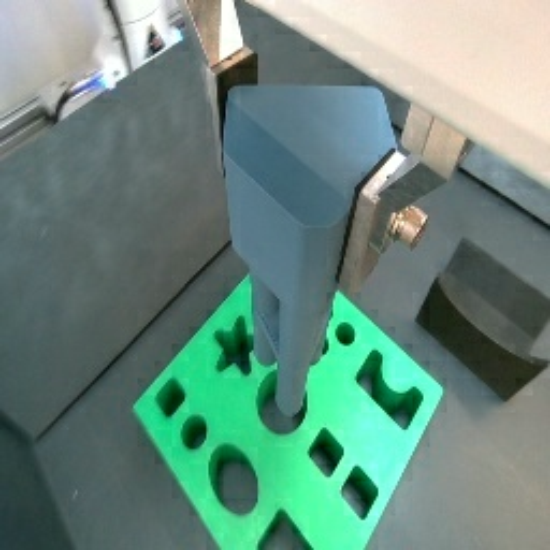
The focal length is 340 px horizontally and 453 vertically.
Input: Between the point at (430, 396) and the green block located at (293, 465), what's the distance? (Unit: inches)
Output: 5.9in
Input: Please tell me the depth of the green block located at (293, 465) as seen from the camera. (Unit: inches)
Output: 12.5in
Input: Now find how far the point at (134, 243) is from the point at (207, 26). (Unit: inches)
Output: 11.8in
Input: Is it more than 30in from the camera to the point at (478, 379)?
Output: no
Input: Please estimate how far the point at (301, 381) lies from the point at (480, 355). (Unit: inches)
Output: 10.8in
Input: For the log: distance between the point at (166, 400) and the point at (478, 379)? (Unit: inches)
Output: 14.3in
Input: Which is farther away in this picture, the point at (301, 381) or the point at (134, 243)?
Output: the point at (134, 243)
